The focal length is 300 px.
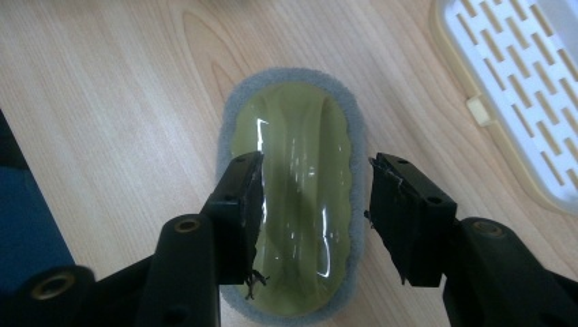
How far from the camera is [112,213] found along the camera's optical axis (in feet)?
0.57

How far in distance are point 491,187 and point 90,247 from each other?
242 millimetres

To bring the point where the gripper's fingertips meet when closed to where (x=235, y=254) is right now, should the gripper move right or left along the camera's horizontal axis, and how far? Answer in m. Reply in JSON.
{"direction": "left", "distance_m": 0.023}

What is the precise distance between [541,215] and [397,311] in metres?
0.11

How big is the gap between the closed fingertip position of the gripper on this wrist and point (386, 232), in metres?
0.03

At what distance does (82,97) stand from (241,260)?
16.6 centimetres

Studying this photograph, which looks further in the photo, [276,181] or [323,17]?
[323,17]

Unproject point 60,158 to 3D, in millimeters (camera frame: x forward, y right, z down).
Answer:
(175, -135, -3)

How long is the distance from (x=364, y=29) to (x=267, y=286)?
0.536 feet

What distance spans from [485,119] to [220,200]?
0.18 m

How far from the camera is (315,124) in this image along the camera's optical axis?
0.426 feet

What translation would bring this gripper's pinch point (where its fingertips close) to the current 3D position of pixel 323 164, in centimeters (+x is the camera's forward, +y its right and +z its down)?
(3.3, 0.8, -0.6)

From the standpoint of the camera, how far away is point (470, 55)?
174 millimetres

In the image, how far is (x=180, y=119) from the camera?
18.0cm

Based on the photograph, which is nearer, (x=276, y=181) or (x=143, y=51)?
(x=276, y=181)

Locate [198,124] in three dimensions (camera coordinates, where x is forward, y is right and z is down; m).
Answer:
(0.180, -0.055, -0.023)

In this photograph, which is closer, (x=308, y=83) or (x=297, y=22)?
(x=308, y=83)

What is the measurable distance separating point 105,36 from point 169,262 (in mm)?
183

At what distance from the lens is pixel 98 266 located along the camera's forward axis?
0.17 m

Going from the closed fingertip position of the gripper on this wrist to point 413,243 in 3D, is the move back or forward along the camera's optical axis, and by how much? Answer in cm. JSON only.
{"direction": "back", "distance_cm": 3.8}

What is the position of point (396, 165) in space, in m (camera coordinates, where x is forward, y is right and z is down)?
(0.091, 0.033, 0.001)

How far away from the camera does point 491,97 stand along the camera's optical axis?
6.80 inches

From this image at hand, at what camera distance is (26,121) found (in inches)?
6.94

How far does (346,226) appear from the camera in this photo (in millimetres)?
150

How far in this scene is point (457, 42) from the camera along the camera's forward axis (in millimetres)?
175
